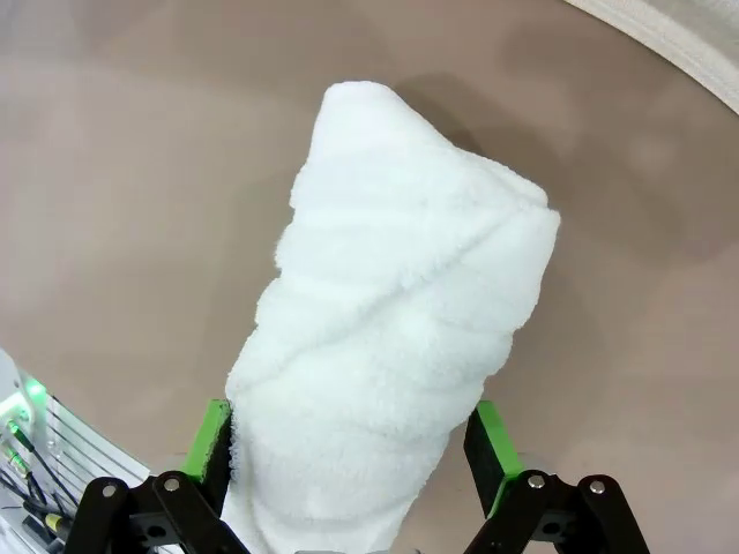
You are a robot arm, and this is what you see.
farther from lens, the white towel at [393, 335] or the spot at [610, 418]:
spot at [610, 418]
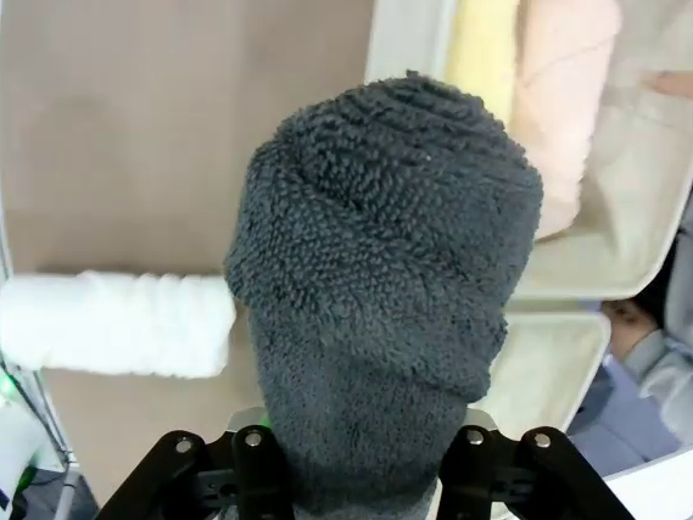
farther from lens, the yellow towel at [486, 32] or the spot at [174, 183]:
spot at [174, 183]
